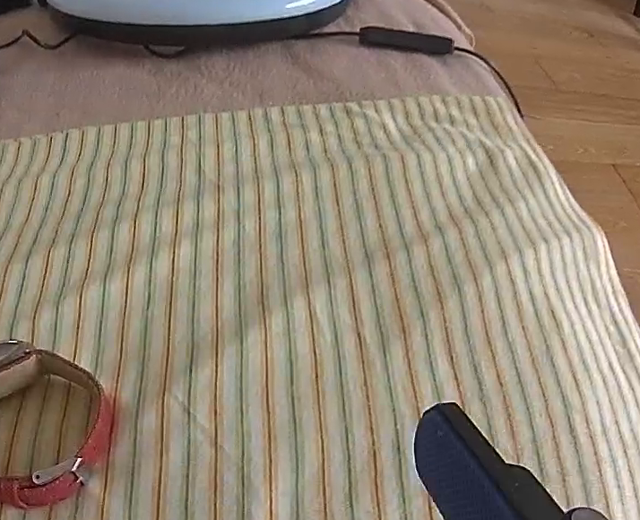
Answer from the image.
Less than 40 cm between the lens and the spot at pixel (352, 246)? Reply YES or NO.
YES

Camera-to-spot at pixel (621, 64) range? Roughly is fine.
120 cm

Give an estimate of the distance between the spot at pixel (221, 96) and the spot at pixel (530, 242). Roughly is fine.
19 cm

